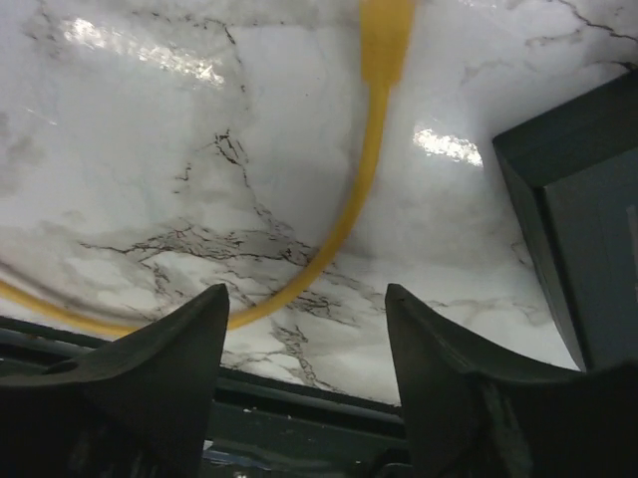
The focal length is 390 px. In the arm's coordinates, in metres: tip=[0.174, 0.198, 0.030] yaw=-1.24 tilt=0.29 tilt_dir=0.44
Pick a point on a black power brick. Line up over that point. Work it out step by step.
Black power brick: at (583, 249)
Where the gripper would land: (308, 264)
Offset right in the picture ~ 0.083 m
Offset up in the picture ~ 0.034 m
Picture right, in the arm's axes = (cos(yaw), sin(yaw)) = (cos(-1.24), sin(-1.24)) = (0.325, -0.946)
Picture up, in the arm's axes = (-sin(yaw), cos(yaw)) = (0.946, 0.325)
Move = offset right * picture right + offset up * picture up = 0.083 * (0.325, -0.946) + 0.034 * (0.946, 0.325) = (0.059, -0.067) m
New position = tip + move = (0.174, 0.198) + (0.059, -0.067) = (0.233, 0.131) m
Length of the move = sqrt(0.059**2 + (-0.067)**2) = 0.089 m
Already lined up (within 0.02 m)? 0.089 >= 0.02, so no
